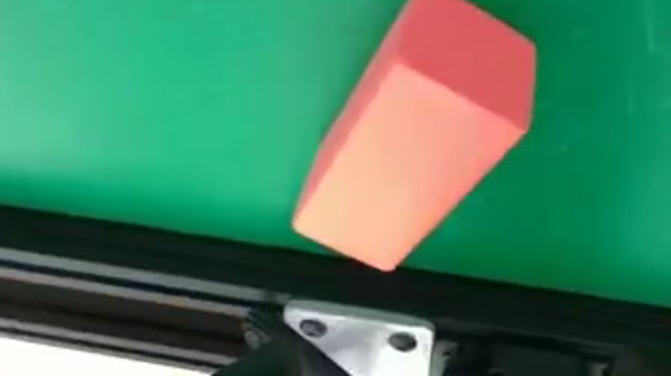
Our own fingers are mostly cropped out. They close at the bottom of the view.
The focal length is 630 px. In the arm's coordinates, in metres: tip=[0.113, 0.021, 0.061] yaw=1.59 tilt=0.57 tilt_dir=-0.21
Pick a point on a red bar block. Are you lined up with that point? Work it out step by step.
Red bar block: pixel (435, 119)
Going straight down, the gripper lands at: (494, 168)
Offset right in the picture ≈ -0.013 m
Offset up in the picture ≈ 0.012 m
Picture right, in the arm's axes = (cos(yaw), sin(yaw)) = (cos(1.59), sin(1.59)) = (-0.019, 1.000)
Picture up, in the arm's axes = (-sin(yaw), cos(yaw)) = (-1.000, -0.019)
Move = offset right × picture right + offset up × picture up = -0.013 × (-0.019, 1.000) + 0.012 × (-1.000, -0.019) = (-0.012, -0.013) m
New position = tip + move = (0.113, 0.021) + (-0.012, -0.013) = (0.101, 0.008) m
Length of the move = √((-0.012)² + (-0.013)²) = 0.018 m
Lined up (within 0.02 m)? 0.018 < 0.02, so yes
